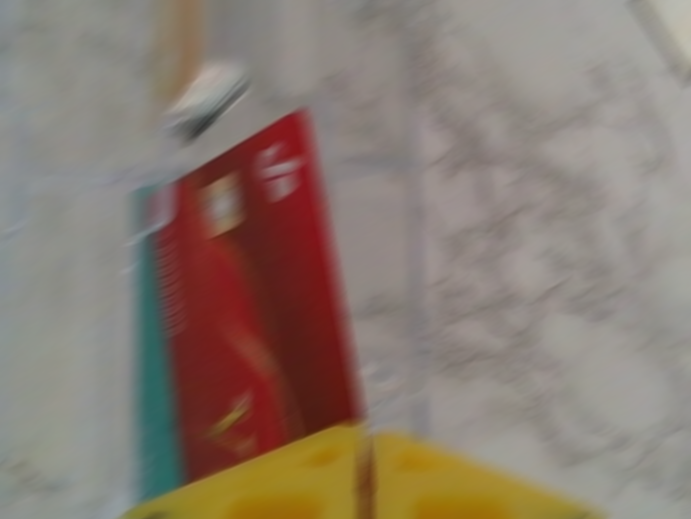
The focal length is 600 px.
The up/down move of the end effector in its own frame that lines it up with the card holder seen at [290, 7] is 52 mm up.
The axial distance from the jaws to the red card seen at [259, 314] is 21 mm.
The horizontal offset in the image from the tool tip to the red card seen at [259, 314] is 19 mm to the left.
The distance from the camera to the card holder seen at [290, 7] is 230 mm.
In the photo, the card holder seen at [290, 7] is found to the left of the gripper.
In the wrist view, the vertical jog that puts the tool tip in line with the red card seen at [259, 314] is 13 mm up.
